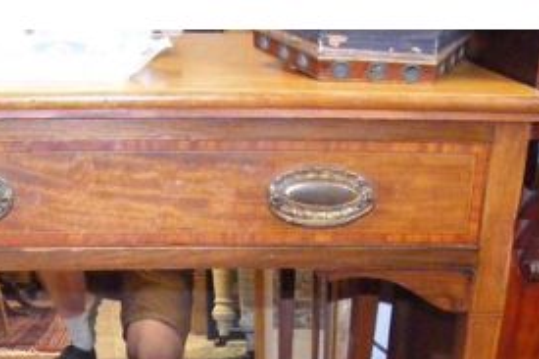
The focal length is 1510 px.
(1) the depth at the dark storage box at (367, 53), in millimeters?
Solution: It's 1751 mm away.
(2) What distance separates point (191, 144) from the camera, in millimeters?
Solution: Looks like 1724 mm.
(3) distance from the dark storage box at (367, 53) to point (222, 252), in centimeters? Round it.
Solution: My estimate is 28 cm.
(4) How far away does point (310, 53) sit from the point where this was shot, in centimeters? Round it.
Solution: 177 cm.
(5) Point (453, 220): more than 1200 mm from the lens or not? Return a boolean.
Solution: true
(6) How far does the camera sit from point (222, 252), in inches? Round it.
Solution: Its depth is about 70 in.
